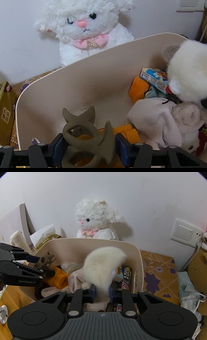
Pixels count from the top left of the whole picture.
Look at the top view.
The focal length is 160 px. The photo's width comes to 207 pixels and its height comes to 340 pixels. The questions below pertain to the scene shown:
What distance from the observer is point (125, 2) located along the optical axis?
0.24 m

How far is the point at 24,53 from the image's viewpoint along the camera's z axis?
32.1 centimetres

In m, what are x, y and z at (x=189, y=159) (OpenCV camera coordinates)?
(0.051, 0.042, 0.075)

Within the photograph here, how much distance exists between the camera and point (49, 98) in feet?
0.75

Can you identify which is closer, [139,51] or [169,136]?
[169,136]

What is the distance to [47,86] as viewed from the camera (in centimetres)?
21.5

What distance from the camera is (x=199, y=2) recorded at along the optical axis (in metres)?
0.37

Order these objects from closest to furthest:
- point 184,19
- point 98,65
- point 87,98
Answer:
point 98,65 → point 87,98 → point 184,19

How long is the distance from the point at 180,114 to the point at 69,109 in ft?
0.59

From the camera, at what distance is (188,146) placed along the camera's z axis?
19.0 centimetres

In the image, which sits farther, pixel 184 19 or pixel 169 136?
pixel 184 19

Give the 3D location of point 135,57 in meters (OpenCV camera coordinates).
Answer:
(0.053, -0.044, 0.262)

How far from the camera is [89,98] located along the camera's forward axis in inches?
10.84

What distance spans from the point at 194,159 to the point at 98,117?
21.6 cm

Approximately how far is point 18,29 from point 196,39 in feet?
1.86

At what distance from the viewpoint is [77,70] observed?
22.6 centimetres

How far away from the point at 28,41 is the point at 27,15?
63 millimetres
